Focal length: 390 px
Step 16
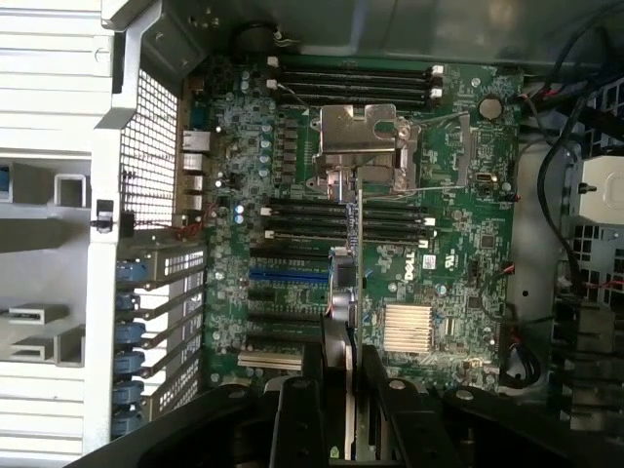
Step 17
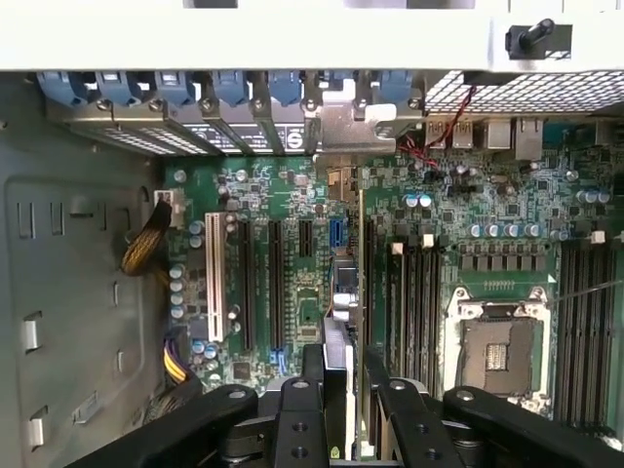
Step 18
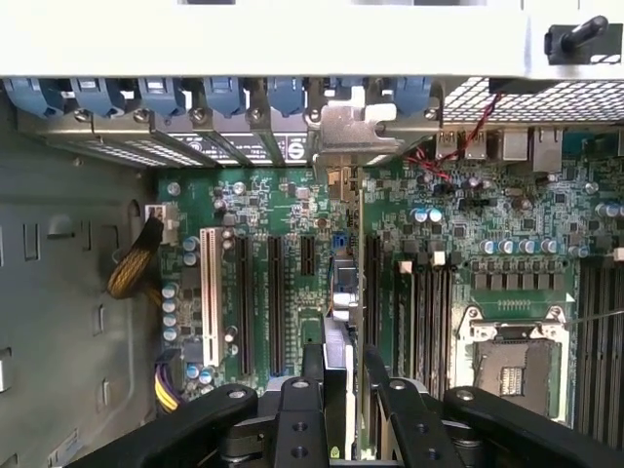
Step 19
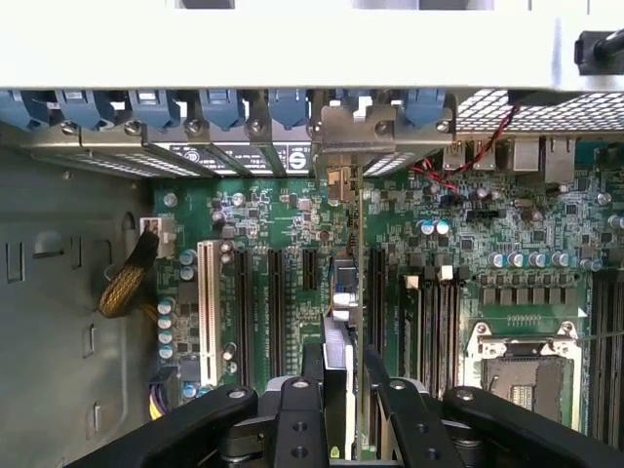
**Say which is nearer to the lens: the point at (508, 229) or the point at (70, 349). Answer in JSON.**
{"estimate": "point at (70, 349)"}

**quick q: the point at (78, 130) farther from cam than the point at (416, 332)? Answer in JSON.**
{"estimate": false}

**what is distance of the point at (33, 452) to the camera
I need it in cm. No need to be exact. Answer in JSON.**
{"estimate_cm": 14}

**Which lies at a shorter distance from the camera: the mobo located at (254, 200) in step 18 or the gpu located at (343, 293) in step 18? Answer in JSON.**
{"estimate": "gpu"}

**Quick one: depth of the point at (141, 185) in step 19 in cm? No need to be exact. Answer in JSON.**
{"estimate_cm": 23}

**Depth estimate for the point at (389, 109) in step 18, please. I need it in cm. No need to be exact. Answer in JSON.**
{"estimate_cm": 13}

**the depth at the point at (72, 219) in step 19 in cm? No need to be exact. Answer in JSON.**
{"estimate_cm": 17}

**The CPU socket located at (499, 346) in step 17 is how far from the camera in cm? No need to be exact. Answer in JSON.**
{"estimate_cm": 27}

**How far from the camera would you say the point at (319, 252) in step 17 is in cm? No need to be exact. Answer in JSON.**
{"estimate_cm": 26}

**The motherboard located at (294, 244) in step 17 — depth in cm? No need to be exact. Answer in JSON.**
{"estimate_cm": 26}

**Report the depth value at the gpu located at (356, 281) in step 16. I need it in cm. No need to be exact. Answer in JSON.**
{"estimate_cm": 15}

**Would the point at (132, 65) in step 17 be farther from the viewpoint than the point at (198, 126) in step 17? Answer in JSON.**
{"estimate": false}

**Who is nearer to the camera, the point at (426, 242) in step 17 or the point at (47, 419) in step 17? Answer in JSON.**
{"estimate": "point at (47, 419) in step 17"}

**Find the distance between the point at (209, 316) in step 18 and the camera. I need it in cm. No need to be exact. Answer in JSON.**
{"estimate_cm": 24}

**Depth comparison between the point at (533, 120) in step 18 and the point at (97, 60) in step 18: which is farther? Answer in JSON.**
{"estimate": "point at (533, 120) in step 18"}

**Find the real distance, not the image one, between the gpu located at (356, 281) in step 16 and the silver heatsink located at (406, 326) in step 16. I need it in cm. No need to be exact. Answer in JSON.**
{"estimate_cm": 23}

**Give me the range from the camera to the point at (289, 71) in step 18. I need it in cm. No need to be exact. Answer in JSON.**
{"estimate_cm": 9}

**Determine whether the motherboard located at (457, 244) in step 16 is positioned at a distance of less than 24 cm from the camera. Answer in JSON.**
{"estimate": false}

